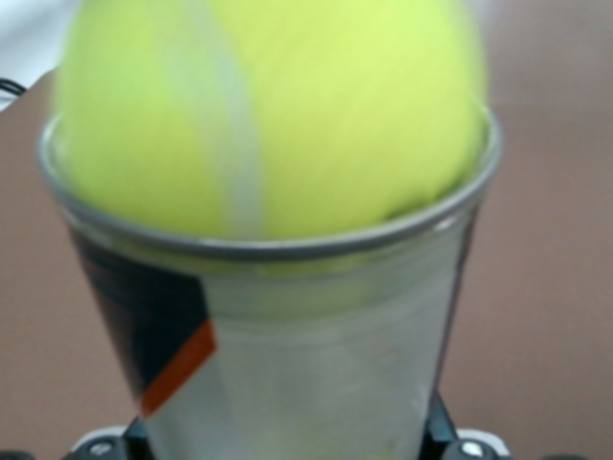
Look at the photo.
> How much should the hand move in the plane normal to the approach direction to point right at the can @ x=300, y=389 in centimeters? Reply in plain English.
You'd go 0.5 cm to the right and 4.0 cm up.
